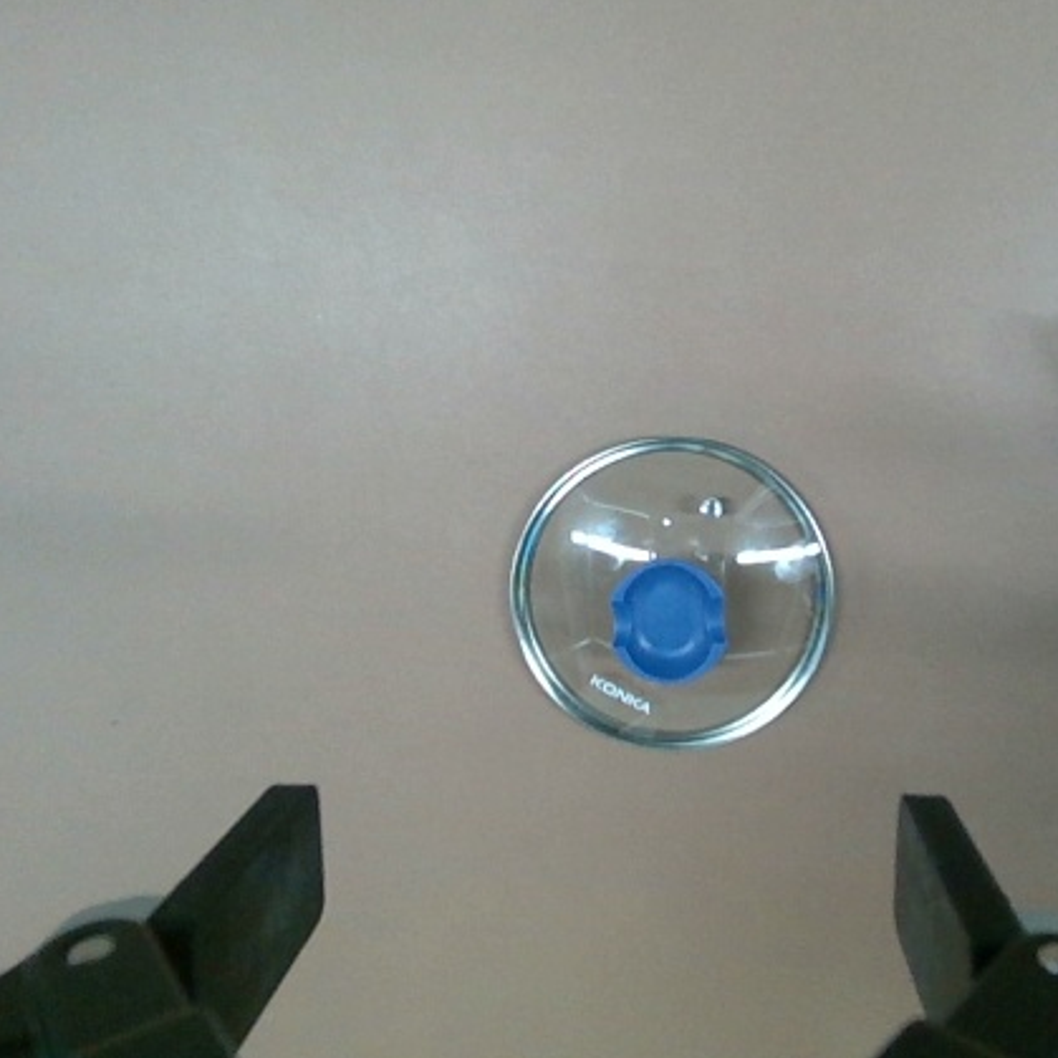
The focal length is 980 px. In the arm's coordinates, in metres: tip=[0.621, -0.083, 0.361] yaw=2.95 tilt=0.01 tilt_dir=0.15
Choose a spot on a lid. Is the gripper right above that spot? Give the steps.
Lid: at (670, 597)
Spot straight below the gripper: (663, 532)
Error right in the picture: about 0.004 m
Error up in the picture: about -0.024 m
Picture right, in the arm's axes = (cos(yaw), sin(yaw)) = (cos(2.95), sin(2.95)) = (-0.982, 0.190)
Picture up, in the arm's axes = (-sin(yaw), cos(yaw)) = (-0.190, -0.982)
Move = error right * picture right + error up * picture up = 0.004 * (-0.982, 0.190) + (-0.024) * (-0.190, -0.982) = (0.001, 0.024) m
Goal = tip + move = (0.621, -0.083) + (0.001, 0.024) = (0.622, -0.059) m
Length of the move = sqrt(0.001^2 + 0.024^2) = 0.024 m
Lined up (within 0.02 m)? 0.024 >= 0.02, so no
